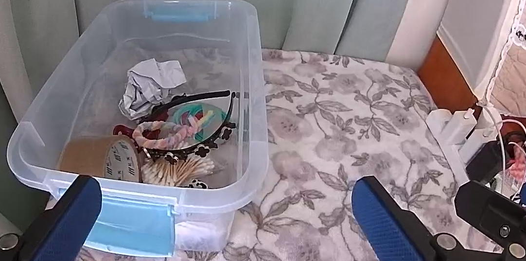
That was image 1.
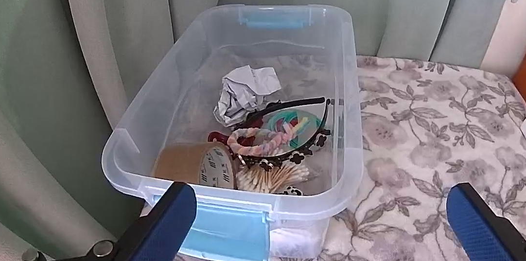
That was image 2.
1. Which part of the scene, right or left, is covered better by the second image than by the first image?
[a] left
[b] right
a
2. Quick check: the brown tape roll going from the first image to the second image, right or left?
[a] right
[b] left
a
